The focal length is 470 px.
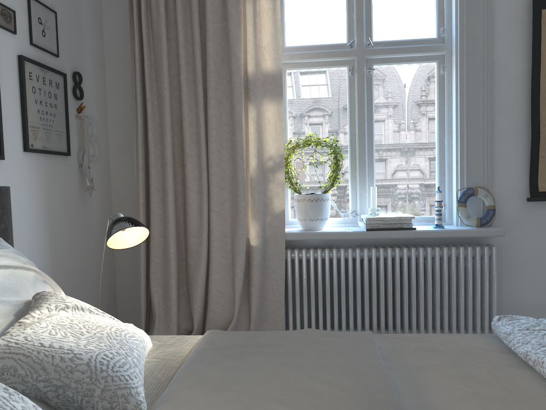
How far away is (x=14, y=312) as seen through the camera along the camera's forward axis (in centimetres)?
131

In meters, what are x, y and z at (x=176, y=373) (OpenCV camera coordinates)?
(-0.24, 0.40, 1.19)

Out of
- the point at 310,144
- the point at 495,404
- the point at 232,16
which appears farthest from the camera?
the point at 310,144

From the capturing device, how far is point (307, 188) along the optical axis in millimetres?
2922

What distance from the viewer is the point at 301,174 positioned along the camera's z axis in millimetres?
2921

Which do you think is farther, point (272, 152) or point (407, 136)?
point (407, 136)

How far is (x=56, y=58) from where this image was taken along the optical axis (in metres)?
2.35

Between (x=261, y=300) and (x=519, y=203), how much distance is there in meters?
1.56

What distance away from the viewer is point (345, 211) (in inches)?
115

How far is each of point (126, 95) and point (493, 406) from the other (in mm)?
2579

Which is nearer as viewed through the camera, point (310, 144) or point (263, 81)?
point (263, 81)

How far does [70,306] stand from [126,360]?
0.98 feet

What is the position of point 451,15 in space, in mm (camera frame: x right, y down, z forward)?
(1027, -1139, 2723)

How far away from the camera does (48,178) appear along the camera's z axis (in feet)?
7.39

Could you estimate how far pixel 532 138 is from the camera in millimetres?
2616

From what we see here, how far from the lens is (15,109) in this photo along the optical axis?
6.63 feet

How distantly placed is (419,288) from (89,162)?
6.53 feet

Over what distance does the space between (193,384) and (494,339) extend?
0.94 metres

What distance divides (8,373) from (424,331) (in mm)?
2263

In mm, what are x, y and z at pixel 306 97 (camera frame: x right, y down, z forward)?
(204, -706, 2887)

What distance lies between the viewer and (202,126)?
257cm

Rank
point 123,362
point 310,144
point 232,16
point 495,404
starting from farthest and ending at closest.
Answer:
1. point 310,144
2. point 232,16
3. point 123,362
4. point 495,404
